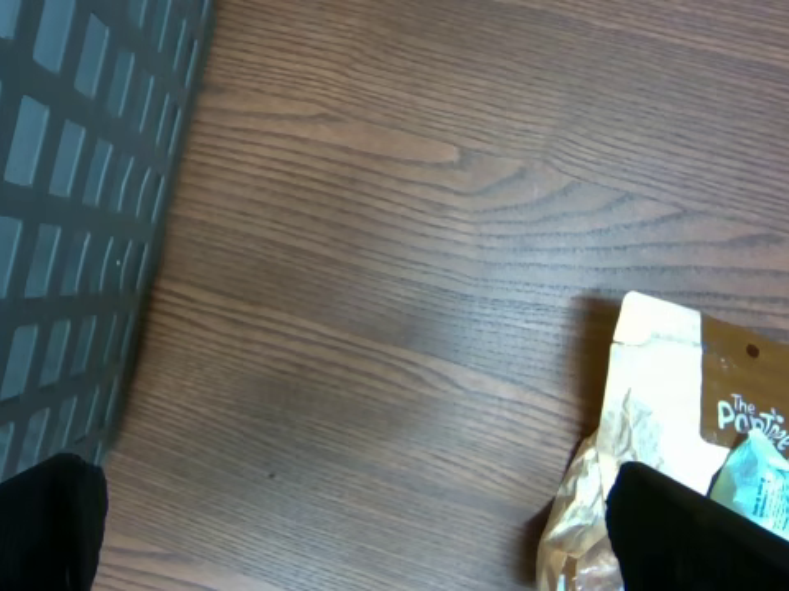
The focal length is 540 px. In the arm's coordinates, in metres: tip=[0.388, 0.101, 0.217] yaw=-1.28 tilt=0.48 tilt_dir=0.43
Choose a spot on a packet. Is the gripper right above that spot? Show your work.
Packet: pixel (781, 498)
Where the gripper would land: (374, 360)
Gap right in the picture ≈ 0.186 m
Gap up in the picture ≈ -0.052 m
Picture right, in the arm's axes = (cos(yaw), sin(yaw)) = (cos(-1.28), sin(-1.28)) = (0.287, -0.958)
Picture up, in the arm's axes = (-sin(yaw), cos(yaw)) = (0.958, 0.287)
Move = gap right × picture right + gap up × picture up = 0.186 × (0.287, -0.958) + (-0.052) × (0.958, 0.287) = (0.004, -0.193) m
Target = tip + move = (0.388, 0.101) + (0.004, -0.193) = (0.392, -0.092) m
Length of the move = √(0.004² + (-0.193)²) = 0.193 m
Lined up (within 0.02 m)? 0.193 ≥ 0.02, so no
